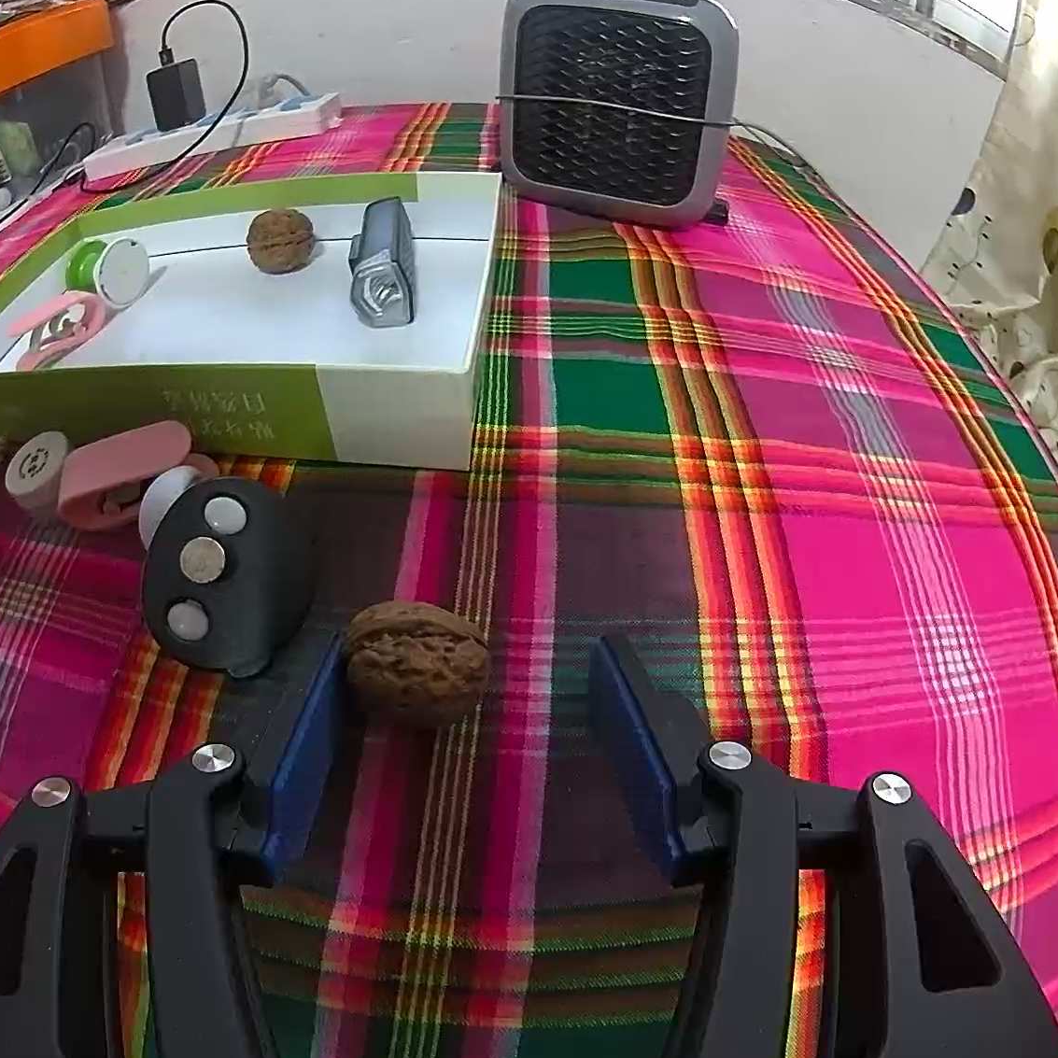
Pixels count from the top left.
Can you estimate how far the brown wrinkled walnut at [418, 665] is from the pink-and-green plaid tablecloth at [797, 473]? A rough figure will do. 131 millimetres
What's the minimum gripper opening that fits around the brown wrinkled walnut? A rough figure will do. 29 millimetres
What is the distance between the camera and the pink-and-green plaid tablecloth? A rough figure will do. 159 millimetres
